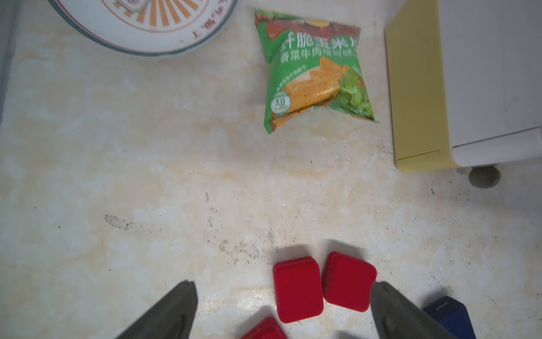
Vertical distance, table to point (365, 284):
2.1 centimetres
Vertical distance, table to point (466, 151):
8.9 centimetres
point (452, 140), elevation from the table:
7.7 centimetres
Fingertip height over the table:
13.4 centimetres
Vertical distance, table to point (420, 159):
4.0 centimetres
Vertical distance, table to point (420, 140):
4.3 centimetres
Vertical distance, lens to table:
23.0 centimetres
